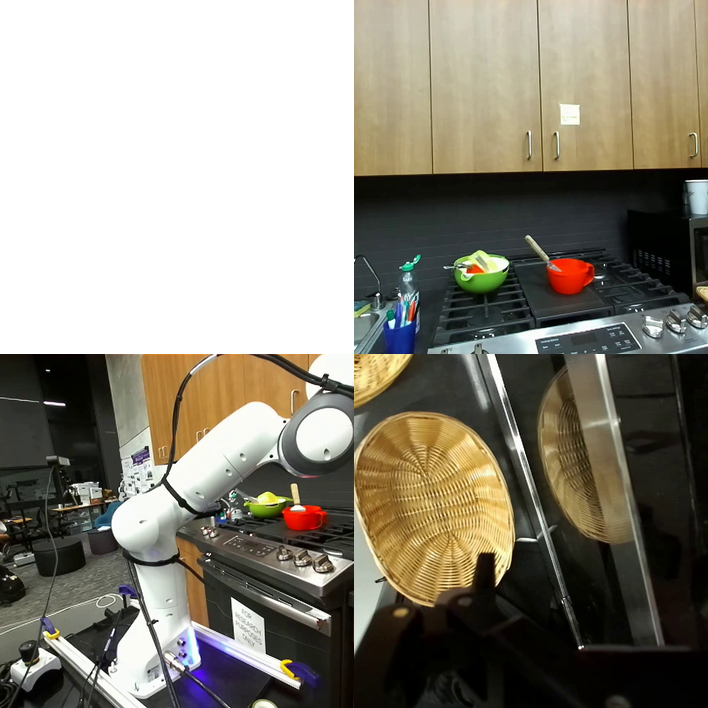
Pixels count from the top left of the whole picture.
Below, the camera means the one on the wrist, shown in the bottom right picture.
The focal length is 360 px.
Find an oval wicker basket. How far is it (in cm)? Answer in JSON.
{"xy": [436, 502], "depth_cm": 44.7}
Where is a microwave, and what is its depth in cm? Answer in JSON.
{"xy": [627, 589], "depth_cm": 18.6}
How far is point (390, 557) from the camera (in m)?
0.418
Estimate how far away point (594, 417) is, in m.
0.148
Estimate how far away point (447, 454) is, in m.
0.421
